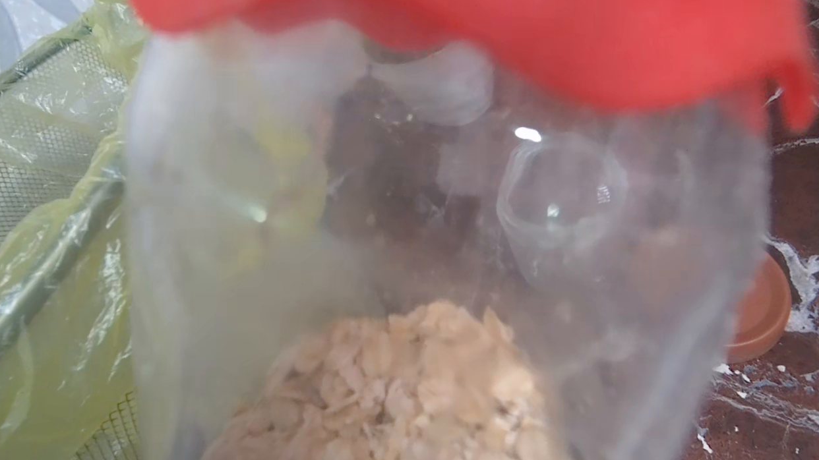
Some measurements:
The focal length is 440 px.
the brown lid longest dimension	6.0 centimeters.
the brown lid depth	27.5 centimeters.
